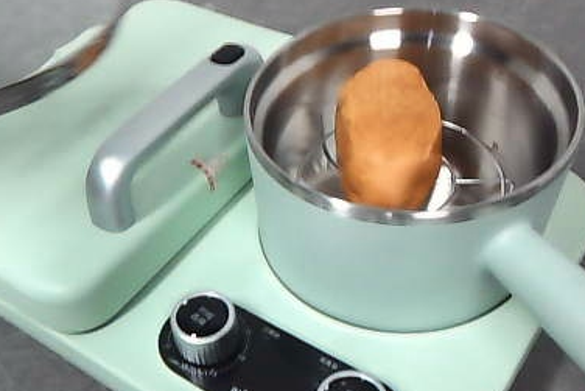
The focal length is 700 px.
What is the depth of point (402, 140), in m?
0.331
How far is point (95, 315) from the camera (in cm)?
36.4
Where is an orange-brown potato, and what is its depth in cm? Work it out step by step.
Pixel: (386, 133)
Opposite edges: (336, 131), (442, 135)
Apparent size = √((442 - 336)² + (135 - 131)²) = 106 px
Physical size ≈ 5.1 cm
Distance = focal length · physical size / apparent size = 700 · 5.1 / 106 = 33.7 cm
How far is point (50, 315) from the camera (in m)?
0.364
